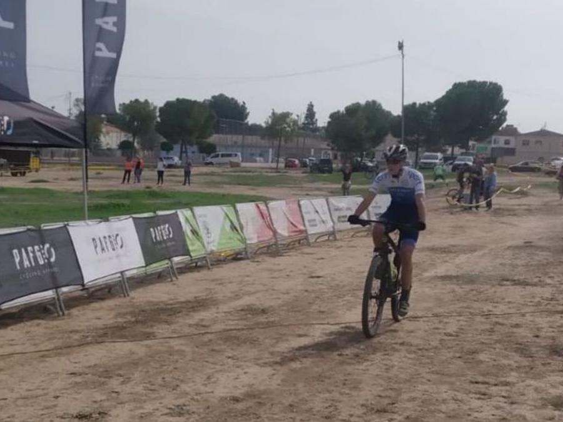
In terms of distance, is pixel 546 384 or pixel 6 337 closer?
pixel 546 384

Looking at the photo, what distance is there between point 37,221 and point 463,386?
17.4 metres

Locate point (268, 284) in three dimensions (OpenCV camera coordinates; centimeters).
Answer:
(-19, 107, 1287)

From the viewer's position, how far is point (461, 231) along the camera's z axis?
75.7 feet

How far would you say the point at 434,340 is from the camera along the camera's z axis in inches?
340

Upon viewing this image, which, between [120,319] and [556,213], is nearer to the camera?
[120,319]

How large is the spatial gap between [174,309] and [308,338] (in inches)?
96.8

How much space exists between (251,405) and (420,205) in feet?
11.1

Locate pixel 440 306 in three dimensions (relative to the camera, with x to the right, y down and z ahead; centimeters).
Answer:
(193, 116, 1072)

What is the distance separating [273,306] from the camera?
10.9 m

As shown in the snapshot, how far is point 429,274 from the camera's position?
13922 millimetres

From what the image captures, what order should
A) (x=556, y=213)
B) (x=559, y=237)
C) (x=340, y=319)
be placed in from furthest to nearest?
(x=556, y=213) → (x=559, y=237) → (x=340, y=319)

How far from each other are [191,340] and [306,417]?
2.89 m

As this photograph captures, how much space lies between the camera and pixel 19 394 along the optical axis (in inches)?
264

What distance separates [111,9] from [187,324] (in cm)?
621

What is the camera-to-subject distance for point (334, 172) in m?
75.7

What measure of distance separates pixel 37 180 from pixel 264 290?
40.1 m

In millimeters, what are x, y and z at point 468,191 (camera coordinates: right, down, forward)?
(7222, -747, 34100)

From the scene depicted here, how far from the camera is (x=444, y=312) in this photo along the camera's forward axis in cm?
1025

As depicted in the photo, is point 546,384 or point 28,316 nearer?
point 546,384

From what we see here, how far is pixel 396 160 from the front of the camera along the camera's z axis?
8949 millimetres

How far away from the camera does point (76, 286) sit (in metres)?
10.7

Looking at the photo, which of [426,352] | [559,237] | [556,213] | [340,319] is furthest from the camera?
[556,213]
